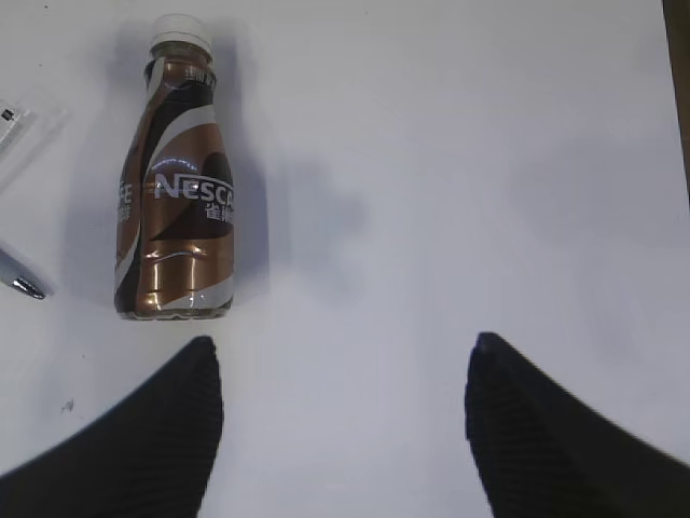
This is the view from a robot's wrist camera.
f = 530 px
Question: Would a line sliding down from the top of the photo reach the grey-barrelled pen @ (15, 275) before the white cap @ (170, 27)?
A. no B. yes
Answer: A

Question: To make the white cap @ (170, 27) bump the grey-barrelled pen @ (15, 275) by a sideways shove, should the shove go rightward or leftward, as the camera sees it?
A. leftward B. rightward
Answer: A

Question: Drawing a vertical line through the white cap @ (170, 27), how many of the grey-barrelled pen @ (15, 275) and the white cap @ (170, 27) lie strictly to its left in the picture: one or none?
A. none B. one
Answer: B

